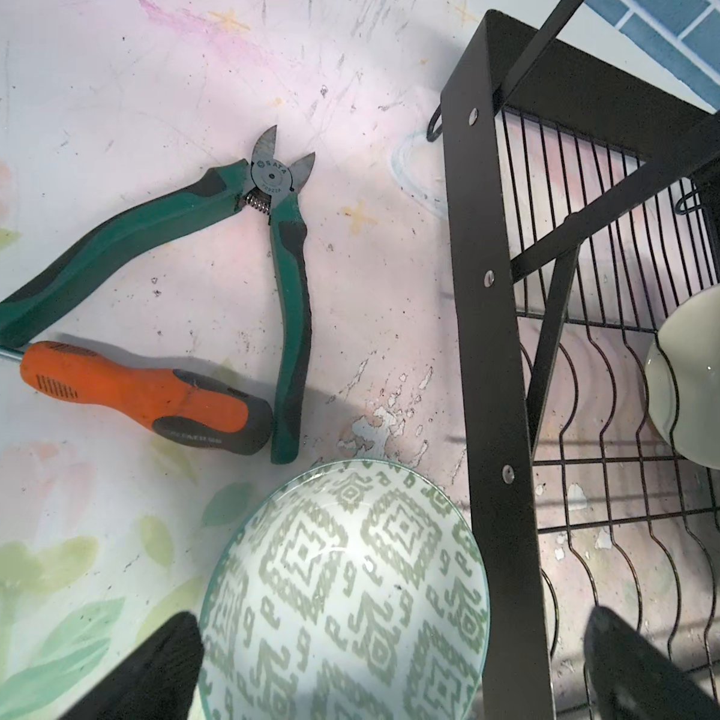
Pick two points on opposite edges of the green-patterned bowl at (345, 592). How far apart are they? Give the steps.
Physical span ≈ 11.7 cm
Edges: (207, 590), (486, 590)
Span in the image = 486 − 207 = 279 px
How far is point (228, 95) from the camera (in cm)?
24.2
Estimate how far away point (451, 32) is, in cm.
32.3
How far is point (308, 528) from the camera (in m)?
0.20
